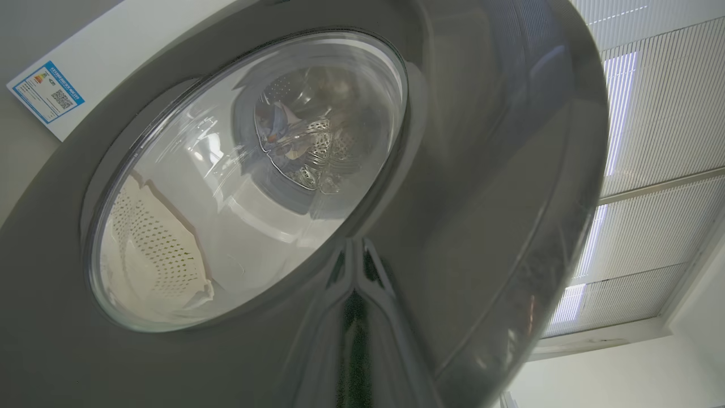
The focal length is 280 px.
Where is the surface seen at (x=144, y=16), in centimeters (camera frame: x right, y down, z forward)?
(-27.0, -22.7, 32.9)

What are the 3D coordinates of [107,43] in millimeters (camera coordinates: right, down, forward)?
(-337, -205, 349)

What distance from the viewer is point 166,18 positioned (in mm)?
330

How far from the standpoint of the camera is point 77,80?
381 millimetres

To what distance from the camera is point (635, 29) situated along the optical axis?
1052 millimetres

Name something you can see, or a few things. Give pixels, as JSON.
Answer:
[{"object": "glossy washing machine door", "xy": [482, 199]}]

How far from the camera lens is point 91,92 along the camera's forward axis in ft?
1.29

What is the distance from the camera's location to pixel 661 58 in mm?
1114

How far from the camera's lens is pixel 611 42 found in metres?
1.09

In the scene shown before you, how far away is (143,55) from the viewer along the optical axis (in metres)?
0.36

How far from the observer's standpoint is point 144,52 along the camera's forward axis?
35.4cm
